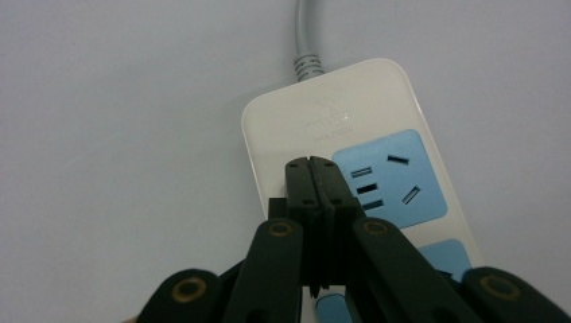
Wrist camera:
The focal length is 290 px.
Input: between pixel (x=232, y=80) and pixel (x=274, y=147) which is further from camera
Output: pixel (x=232, y=80)
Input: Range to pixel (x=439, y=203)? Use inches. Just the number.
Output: 4.1
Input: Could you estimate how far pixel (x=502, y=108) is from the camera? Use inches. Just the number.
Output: 5.3
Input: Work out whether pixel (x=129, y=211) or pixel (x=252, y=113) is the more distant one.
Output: pixel (x=129, y=211)
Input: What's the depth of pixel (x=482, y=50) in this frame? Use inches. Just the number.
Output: 5.5
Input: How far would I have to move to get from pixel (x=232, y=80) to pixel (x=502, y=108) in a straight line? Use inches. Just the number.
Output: 5.3
